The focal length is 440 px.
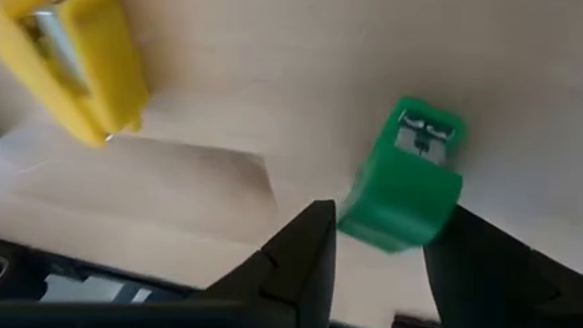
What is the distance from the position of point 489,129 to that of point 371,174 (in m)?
0.03

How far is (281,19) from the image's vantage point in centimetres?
9.2

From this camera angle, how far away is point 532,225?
0.11m

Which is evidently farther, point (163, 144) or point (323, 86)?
point (163, 144)

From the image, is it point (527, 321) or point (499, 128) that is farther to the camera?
point (499, 128)

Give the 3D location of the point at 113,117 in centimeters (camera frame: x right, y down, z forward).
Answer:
(-4.4, -1.2, 11.1)

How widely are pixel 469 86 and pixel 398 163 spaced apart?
0.02m

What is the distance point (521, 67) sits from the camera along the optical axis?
79mm

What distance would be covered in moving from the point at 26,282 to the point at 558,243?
0.24m

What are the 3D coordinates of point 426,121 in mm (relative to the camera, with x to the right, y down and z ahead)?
(29, -9, 92)

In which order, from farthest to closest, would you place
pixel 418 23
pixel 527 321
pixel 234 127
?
pixel 234 127
pixel 418 23
pixel 527 321

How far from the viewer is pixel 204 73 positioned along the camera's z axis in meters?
0.11

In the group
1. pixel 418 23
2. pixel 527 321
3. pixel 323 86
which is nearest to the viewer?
pixel 527 321

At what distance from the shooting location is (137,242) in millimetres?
206

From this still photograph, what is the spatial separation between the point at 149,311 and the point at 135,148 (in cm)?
12.3

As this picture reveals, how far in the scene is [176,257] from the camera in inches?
7.99

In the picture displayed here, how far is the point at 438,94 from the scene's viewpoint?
0.09m

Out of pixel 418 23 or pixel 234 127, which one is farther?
pixel 234 127

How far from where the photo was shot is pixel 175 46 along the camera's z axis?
4.31 inches

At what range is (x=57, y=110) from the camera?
0.11 meters

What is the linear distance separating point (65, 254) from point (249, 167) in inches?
6.38

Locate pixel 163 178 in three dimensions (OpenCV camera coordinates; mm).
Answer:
(-45, 5, 158)
